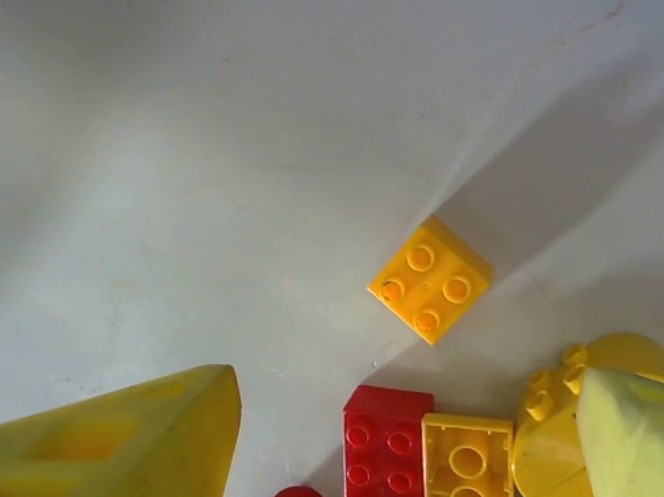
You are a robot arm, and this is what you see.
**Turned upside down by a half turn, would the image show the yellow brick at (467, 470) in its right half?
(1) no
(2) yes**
1

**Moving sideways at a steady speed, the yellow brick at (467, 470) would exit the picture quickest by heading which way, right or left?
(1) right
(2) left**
1

